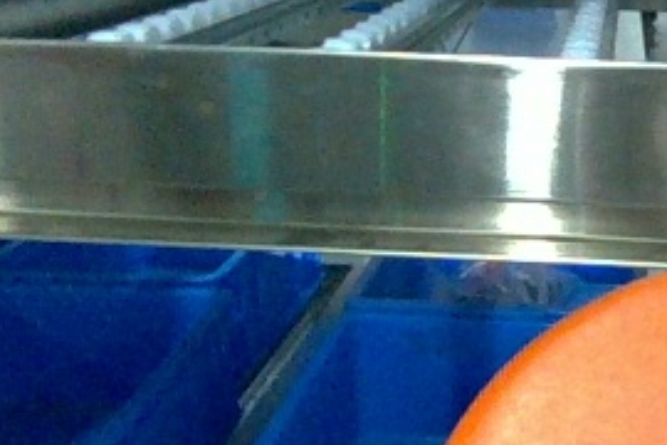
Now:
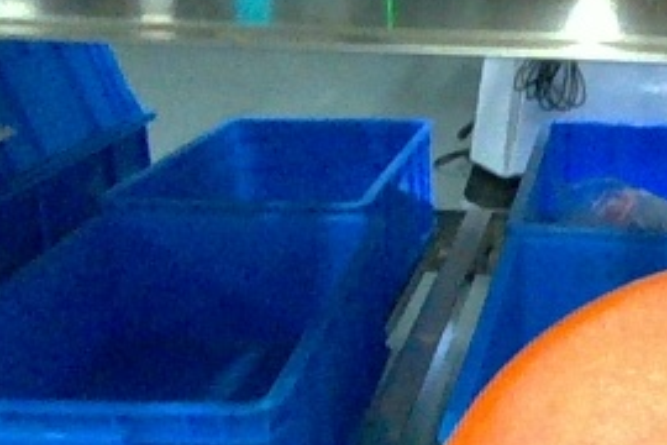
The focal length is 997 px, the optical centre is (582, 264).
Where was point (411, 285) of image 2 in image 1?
[281, 343]
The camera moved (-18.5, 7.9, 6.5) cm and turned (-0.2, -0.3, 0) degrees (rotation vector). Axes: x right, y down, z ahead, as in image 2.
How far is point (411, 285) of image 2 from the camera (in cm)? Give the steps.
In image 1: (281, 343)
Lens distortion: small
With the camera's turn undone = (281, 343) rotated by (0.2, 0.3, 0) degrees = (287, 339)
Shift in x = 287 - 411 = -124 px
Pixels from centre = 287 - 582 = -295 px
Depth = (focal length * move right - pixels from centre * move ahead) / shift = (997 * (-18.5) - (-295) * 6.5) / (-124) = (-18444.5 - (-1917.5)) / (-124) = -16527 / (-124) = 133.3 cm
